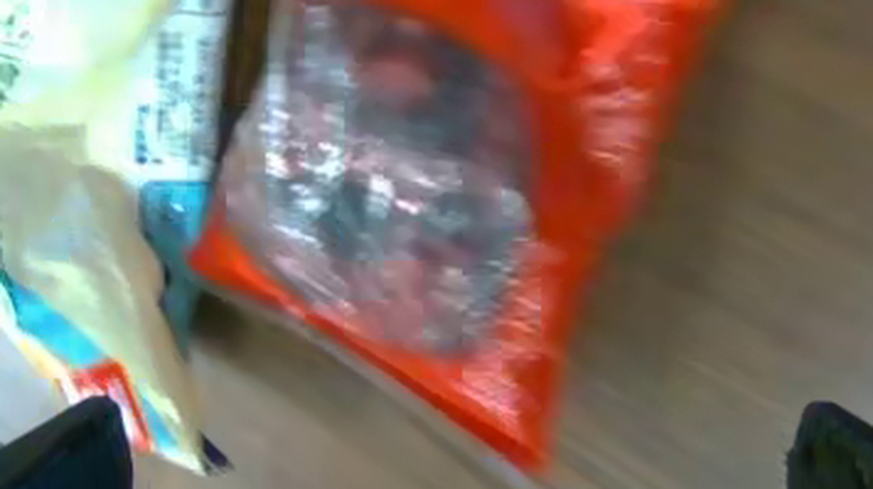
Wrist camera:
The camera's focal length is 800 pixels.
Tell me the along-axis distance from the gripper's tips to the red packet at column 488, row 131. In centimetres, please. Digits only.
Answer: 8.1
